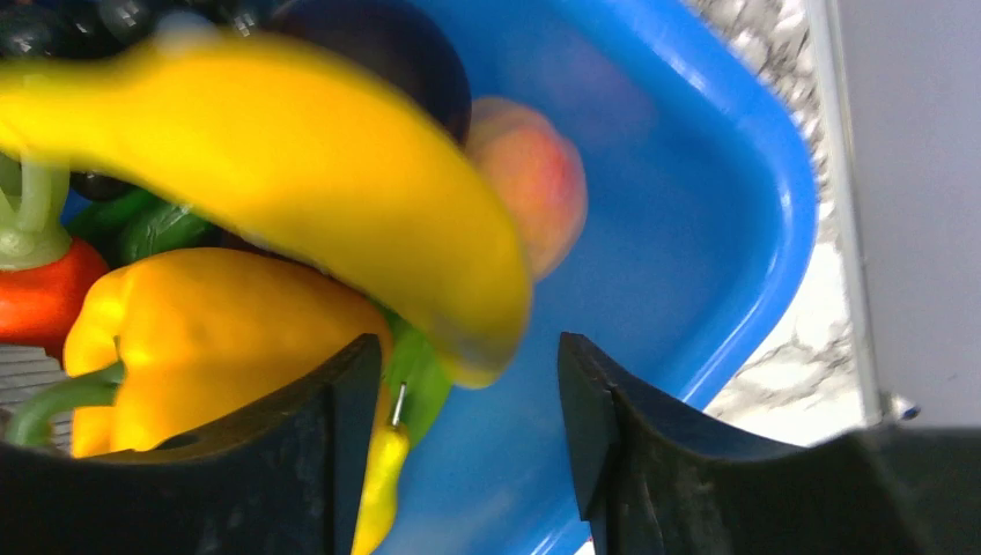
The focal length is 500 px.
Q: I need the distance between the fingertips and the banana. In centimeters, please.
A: The banana sits 8.1cm from the gripper's fingertips.
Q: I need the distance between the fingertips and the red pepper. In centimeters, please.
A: The red pepper sits 12.3cm from the gripper's fingertips.
